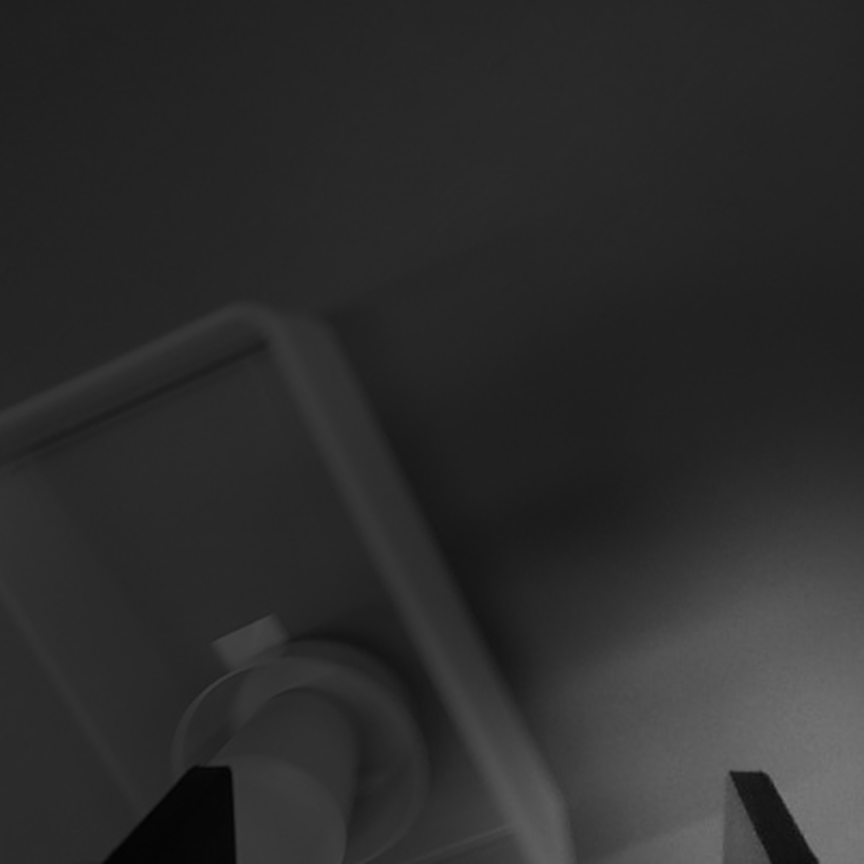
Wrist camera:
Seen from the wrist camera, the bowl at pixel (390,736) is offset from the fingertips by 6.0 cm left.
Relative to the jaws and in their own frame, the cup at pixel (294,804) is 7.9 cm left, 7.3 cm down and 13.4 cm forward.
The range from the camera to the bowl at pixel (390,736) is 40.1 cm.
